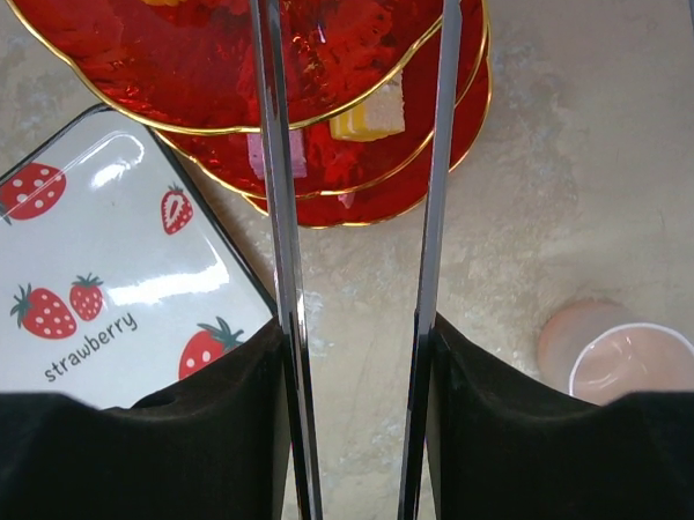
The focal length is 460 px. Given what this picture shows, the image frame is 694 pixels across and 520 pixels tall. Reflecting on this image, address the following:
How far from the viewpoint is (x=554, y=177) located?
36.5 centimetres

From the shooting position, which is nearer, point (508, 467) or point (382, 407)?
point (508, 467)

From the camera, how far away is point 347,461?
412 millimetres

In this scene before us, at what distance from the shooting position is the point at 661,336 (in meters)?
0.300

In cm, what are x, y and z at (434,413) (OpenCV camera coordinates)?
(2.0, 3.6, 10.5)

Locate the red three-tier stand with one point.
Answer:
[331,52]

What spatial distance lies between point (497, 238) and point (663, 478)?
14.23 inches

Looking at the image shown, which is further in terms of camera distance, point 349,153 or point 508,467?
point 349,153

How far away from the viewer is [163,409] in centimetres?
6.9

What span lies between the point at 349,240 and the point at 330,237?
0.056ft

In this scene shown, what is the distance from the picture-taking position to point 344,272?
39.3 centimetres

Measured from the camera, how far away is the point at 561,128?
36.0 cm

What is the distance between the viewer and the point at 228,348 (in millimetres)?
409

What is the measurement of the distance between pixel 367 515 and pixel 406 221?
275mm

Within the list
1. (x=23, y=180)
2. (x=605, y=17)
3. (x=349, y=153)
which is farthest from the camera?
(x=23, y=180)

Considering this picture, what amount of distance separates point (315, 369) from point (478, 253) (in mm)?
175

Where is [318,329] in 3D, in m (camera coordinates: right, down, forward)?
(-0.025, 0.062, 0.401)

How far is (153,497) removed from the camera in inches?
1.96
